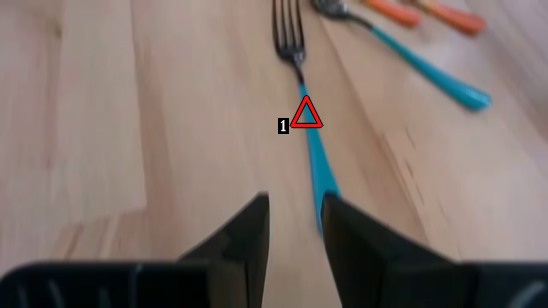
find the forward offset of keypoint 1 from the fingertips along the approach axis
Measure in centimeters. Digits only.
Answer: 7.7
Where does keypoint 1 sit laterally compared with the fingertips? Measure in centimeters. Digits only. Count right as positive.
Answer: 1.0
